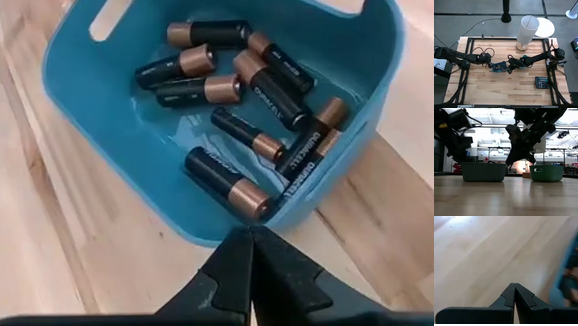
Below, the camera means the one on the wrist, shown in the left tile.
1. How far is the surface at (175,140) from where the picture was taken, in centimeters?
20.4 centimetres
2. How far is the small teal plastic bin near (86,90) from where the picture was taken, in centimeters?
19.6 centimetres
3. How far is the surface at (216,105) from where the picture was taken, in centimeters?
19.7 centimetres
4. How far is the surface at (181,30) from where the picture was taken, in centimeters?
21.0 centimetres
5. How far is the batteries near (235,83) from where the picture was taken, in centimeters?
18.8 centimetres
